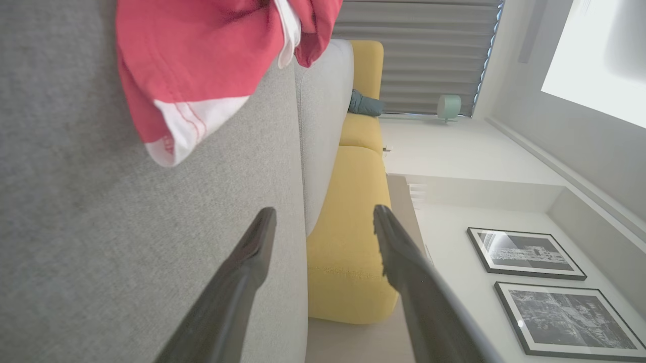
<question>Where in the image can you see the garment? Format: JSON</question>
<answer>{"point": [201, 66]}</answer>
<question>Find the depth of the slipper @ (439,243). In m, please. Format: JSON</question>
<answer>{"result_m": null}</answer>
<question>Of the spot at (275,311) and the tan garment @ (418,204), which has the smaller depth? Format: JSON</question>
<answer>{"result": null}</answer>
